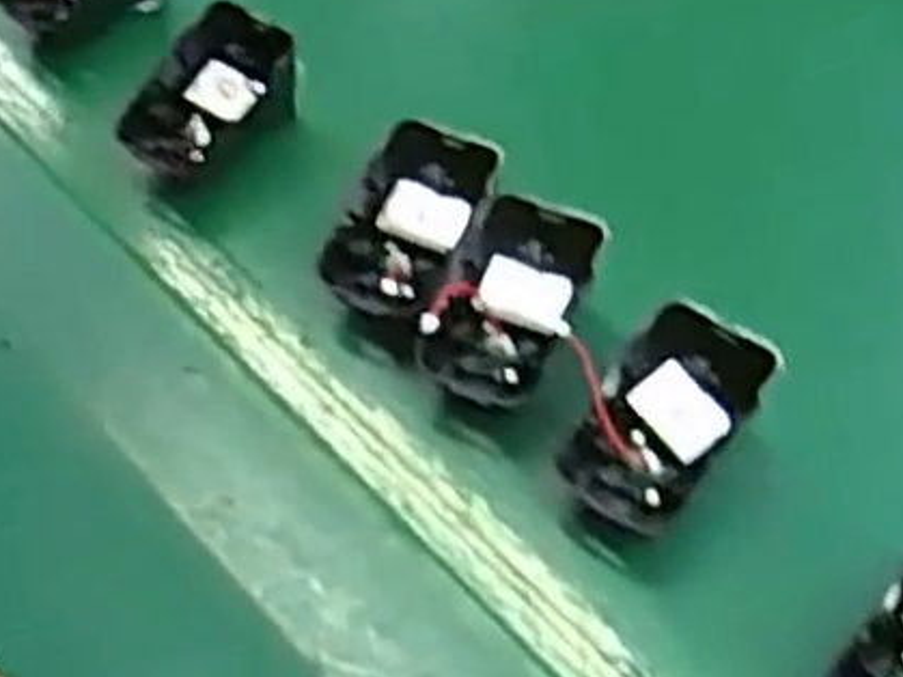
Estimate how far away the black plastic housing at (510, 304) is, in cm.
47.1
